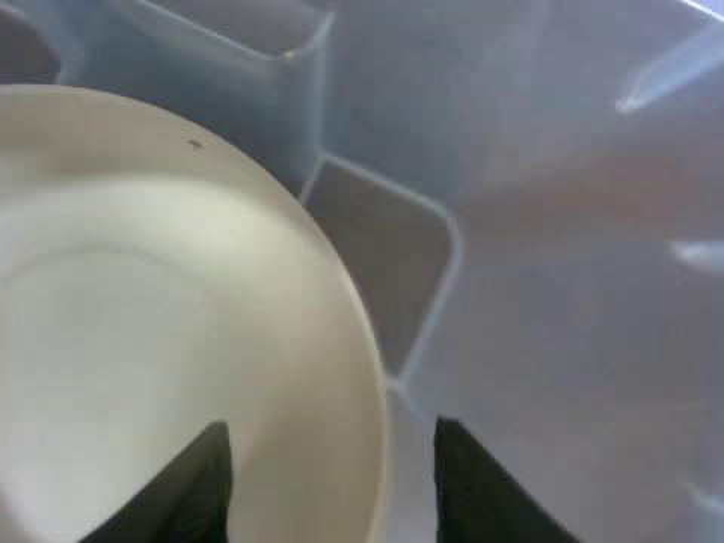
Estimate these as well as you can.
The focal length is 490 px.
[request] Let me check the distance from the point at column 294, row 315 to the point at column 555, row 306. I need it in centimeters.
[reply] 11.5 cm
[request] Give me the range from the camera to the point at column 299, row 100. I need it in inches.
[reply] 8.1 in
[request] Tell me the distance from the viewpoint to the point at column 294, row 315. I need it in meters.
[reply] 0.198 m
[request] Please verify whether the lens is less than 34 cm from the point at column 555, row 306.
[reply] Yep
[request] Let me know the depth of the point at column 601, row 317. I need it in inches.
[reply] 8.9 in
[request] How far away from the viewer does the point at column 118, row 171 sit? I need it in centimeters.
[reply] 17.5 cm
